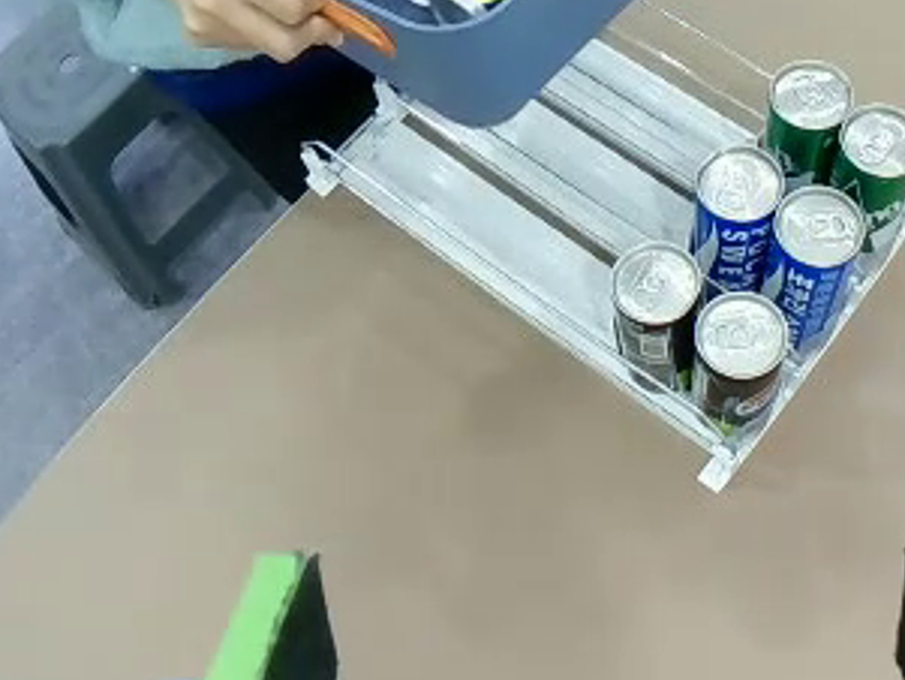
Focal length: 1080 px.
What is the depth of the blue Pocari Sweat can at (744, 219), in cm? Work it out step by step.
Real span: about 4.3 cm
Edge pixels: (697, 216), (772, 222)
Span in pixels = sqrt((772 - 697)^2 + (222 - 216)^2) = 75 px
Distance from the camera = focal length * real span / span in pixels = 1080 * 4.3 / 75 = 61.9 cm
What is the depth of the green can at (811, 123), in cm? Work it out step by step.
Real span: about 4.3 cm
Edge pixels: (769, 119), (841, 126)
Span in pixels = sqrt((841 - 769)^2 + (126 - 119)^2) = 72 px
Distance from the camera = focal length * real span / span in pixels = 1080 * 4.3 / 72 = 64.5 cm
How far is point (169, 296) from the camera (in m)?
1.75
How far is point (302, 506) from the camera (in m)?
0.68
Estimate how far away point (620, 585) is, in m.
0.65
